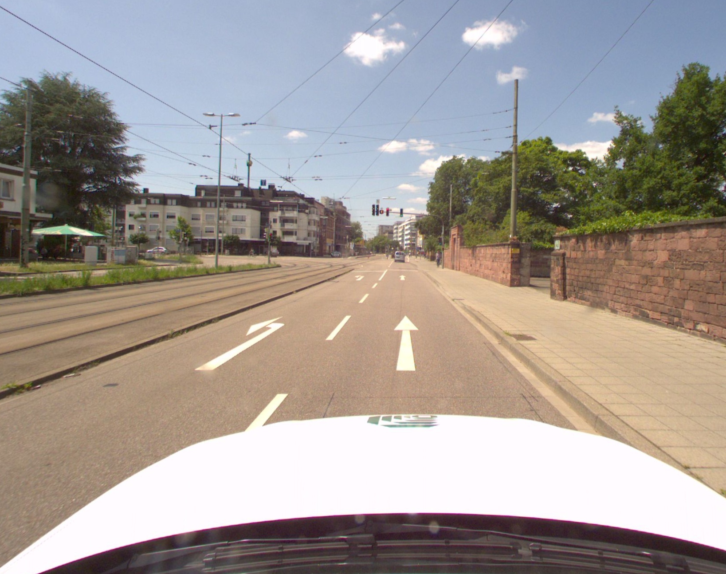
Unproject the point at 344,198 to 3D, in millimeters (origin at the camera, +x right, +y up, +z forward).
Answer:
(-1308, 6847, 33463)

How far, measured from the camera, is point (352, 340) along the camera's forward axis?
768 centimetres

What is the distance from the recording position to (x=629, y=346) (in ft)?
20.1

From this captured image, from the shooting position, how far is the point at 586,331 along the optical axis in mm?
7445

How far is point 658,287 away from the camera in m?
8.01

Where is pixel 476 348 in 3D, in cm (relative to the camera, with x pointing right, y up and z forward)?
(183, -95, 679)

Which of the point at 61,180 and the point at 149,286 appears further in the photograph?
the point at 61,180

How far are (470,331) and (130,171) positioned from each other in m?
50.3

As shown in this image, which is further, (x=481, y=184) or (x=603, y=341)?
(x=481, y=184)

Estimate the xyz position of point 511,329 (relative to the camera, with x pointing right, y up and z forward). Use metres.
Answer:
(2.74, -0.76, 7.74)

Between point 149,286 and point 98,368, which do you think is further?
point 149,286

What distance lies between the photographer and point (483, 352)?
6471 millimetres

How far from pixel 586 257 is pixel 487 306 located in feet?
10.2

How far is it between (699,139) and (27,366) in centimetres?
3876

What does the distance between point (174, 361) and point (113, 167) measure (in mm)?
46197

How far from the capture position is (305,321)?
9.90 metres

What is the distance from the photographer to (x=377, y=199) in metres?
42.4

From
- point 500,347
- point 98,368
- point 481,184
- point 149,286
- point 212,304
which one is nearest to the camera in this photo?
point 98,368

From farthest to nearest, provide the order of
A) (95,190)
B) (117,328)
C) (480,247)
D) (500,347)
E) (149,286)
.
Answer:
(95,190), (480,247), (149,286), (117,328), (500,347)

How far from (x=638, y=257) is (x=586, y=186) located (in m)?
36.4

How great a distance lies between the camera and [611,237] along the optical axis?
9.87 meters

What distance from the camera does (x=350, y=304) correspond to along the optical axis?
13.2 metres

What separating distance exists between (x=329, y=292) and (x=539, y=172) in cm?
2954
